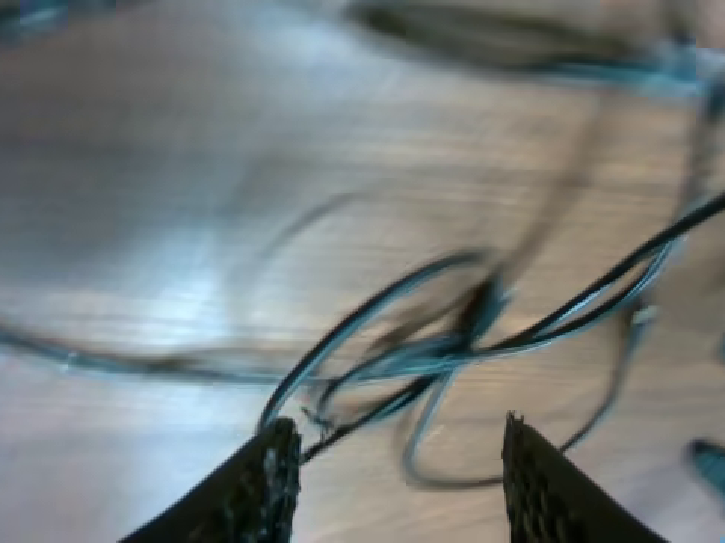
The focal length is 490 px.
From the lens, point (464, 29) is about 143 mm away.
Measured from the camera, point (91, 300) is 159 mm away.
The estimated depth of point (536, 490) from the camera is 72 mm.
